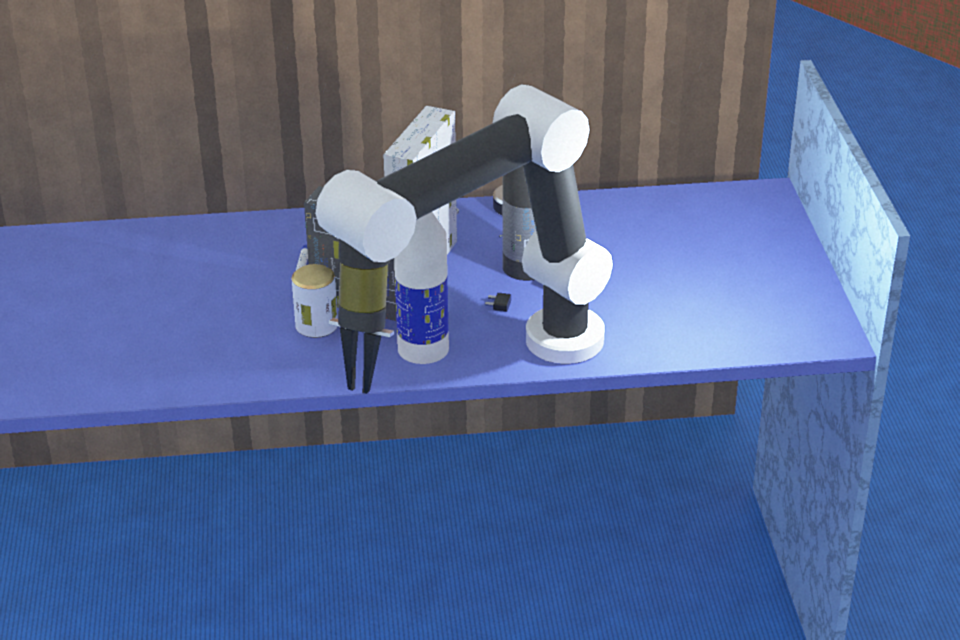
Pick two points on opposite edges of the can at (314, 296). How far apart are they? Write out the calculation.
Physical size ≈ 12.7 cm
Endpoints: (312, 264), (317, 337)
Size in the image = sqrt((317 - 312)^2 + (337 - 264)^2) = 73 px
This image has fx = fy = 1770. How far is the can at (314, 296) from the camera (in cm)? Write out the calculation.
Depth = focal length * physical size / size in the image = 1770 * 12.7 / 73 = 307.9 cm
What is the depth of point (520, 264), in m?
3.19
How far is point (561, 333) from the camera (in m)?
3.00
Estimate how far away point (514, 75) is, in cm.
361.4
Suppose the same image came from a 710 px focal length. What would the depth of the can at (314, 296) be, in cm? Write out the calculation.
Depth = focal length * physical size / size in the image = 710 * 12.7 / 73 = 123.5 cm
